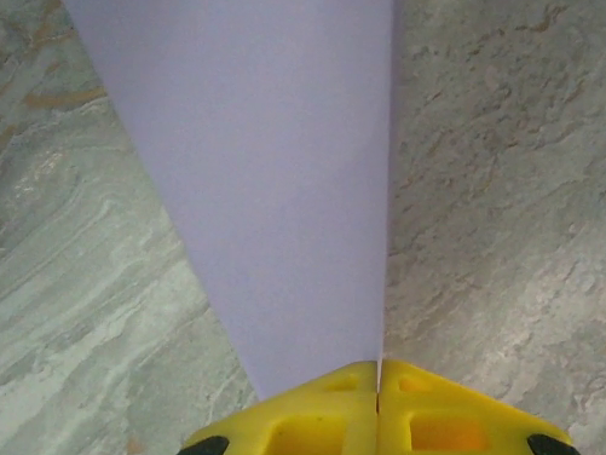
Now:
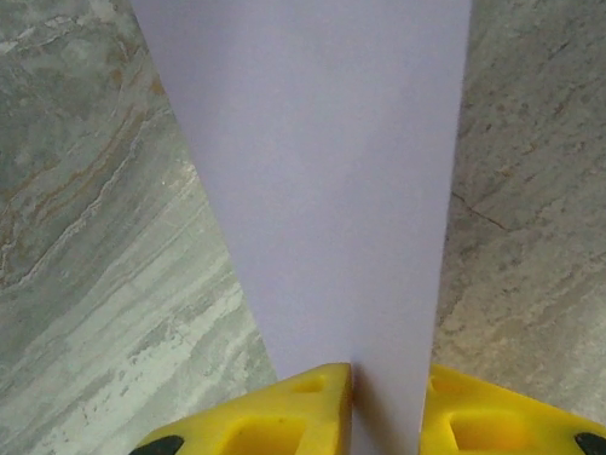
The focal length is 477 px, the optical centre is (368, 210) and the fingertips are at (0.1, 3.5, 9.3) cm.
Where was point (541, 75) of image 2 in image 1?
[418, 119]
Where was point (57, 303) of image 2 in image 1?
out of view
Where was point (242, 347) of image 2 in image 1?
[124, 375]
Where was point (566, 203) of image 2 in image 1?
[437, 231]
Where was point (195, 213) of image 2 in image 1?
[74, 235]
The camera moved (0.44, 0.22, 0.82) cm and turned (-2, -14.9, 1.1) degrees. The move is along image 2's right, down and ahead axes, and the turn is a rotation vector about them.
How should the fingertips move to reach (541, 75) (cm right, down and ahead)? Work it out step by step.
Same point in image 1: (418, 119)
Lens distortion: small
Corrected for the turn = (418, 119) rotated by (2, 14.9, -1.1) degrees = (549, 93)
Disparity in y = 93 − 75 = 18 px
Pixels from centre = 93 − 210 = -117 px
Depth = (focal length × move down − pixels from centre × move ahead) ÷ disparity = (477 × 0.22 − (-117) × 0.82) ÷ 18 = (104.94 − (-95.94)) ÷ 18 = 200.88 ÷ 18 = 11.2 cm
Right of the camera = (x − centre x) × depth ÷ focal length = (541 − 368) × 11.2 ÷ 477 = 4.1 cm
Down from the camera = (y − centre y) × depth ÷ focal length = (75 − 210) × 11.2 ÷ 477 = -3.2 cm
From the fingertips = (right, down, depth) − fingertips = (4.1, -3.2, 11.2) − (0.1, 3.5, 9.3) = (4.0, -6.7, 1.9) cm
Between the fingers? no
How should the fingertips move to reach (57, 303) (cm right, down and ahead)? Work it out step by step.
Same point in image 1: out of view, so can't triangulate
Estimated depth ≈ 12.6 cm
Right of the camera ≈ -8.4 cm
Down from the camera ≈ 2.5 cm
From the fingertips = (right, down, depth) − fingertips = (-8.4, 2.5, 12.6) − (0.1, 3.5, 9.3) = (-8.5, -1.0, 3.3) cm
Between the fingers? no
